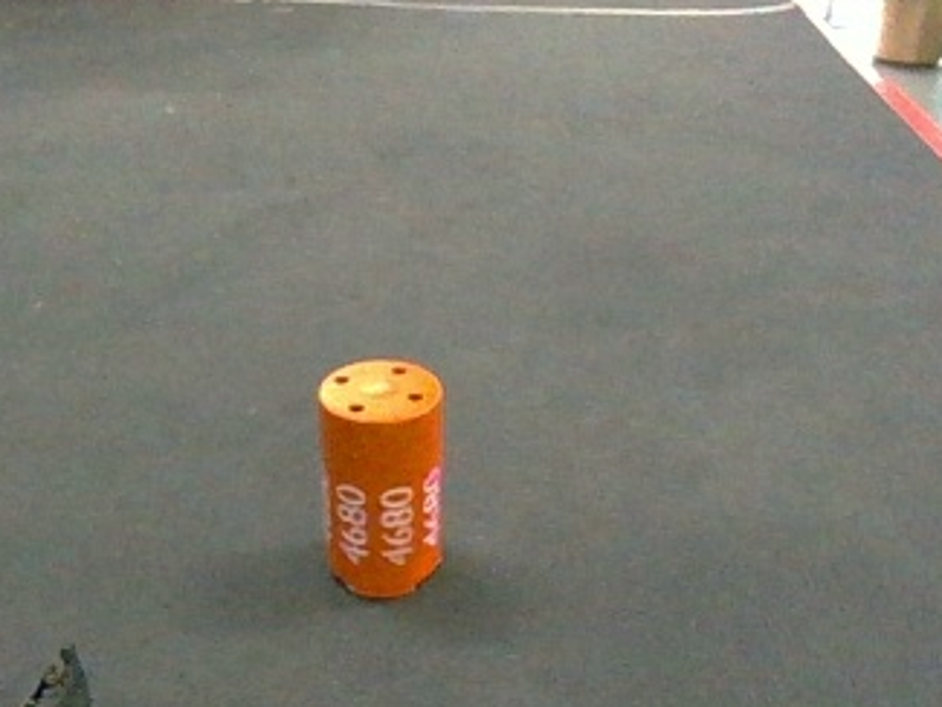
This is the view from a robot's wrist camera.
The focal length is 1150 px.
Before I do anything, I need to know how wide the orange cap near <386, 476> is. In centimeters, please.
approx. 4.3 centimeters
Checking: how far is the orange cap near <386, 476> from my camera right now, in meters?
approx. 0.414 meters
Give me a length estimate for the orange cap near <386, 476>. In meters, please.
approx. 0.091 meters
